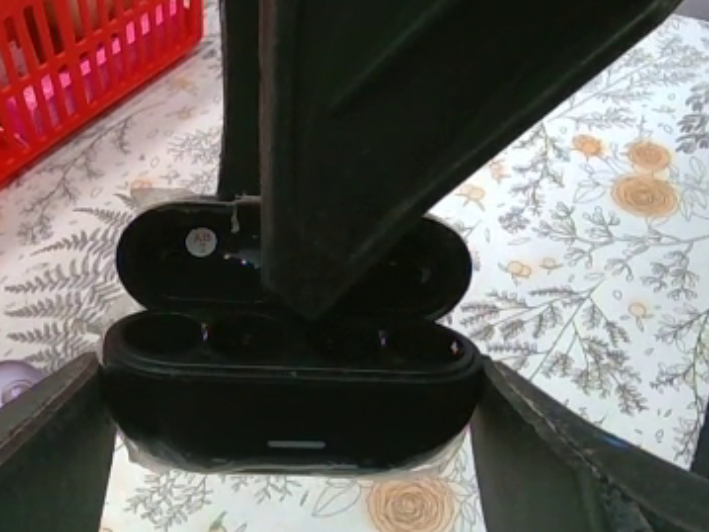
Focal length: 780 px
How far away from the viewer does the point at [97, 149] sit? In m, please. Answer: About 0.531 m.
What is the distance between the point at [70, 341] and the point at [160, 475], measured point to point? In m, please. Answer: About 0.103 m.
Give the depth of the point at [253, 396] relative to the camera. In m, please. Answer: About 0.125 m.
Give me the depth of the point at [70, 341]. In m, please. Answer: About 0.417 m.
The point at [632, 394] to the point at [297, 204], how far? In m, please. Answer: About 0.317 m.
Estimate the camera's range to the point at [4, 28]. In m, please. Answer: About 0.451 m.
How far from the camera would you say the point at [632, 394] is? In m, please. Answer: About 0.396 m.
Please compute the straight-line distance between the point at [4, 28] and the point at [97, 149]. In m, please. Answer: About 0.105 m.
